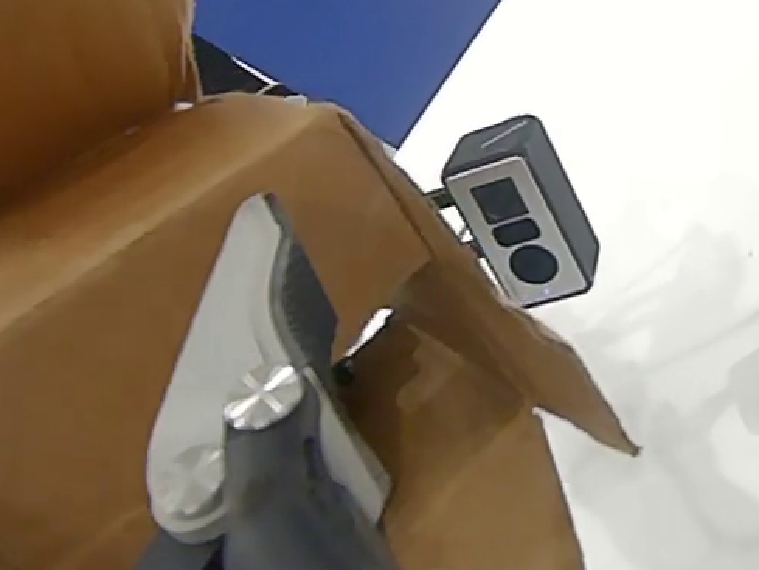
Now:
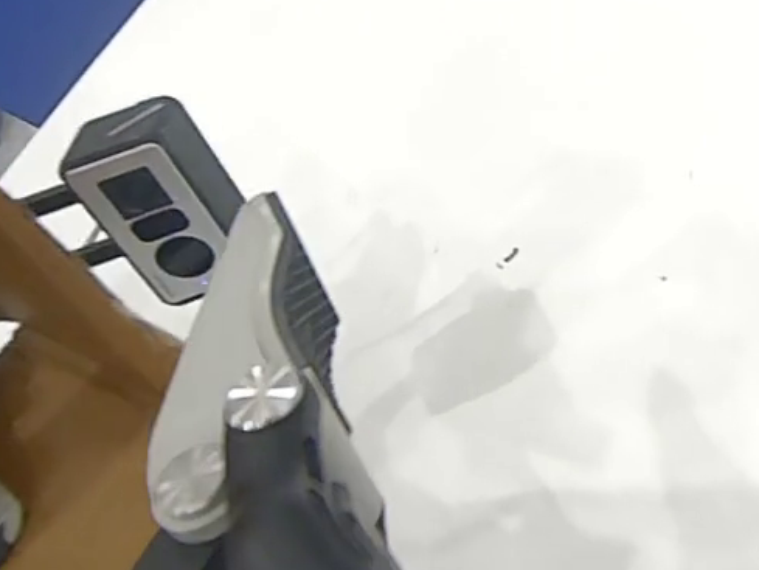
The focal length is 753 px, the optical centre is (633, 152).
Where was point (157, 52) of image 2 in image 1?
[492, 82]
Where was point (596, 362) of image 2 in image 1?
out of view
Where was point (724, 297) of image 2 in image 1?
out of view
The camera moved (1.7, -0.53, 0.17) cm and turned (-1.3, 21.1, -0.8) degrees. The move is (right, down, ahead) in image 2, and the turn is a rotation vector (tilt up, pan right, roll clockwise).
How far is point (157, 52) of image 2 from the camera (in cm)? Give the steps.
In image 1: (492, 82)
Lens distortion: too large to triangulate
Depth ~ 55.7 cm
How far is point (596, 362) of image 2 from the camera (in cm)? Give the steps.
In image 1: out of view, so can't triangulate
Depth ~ 29.7 cm
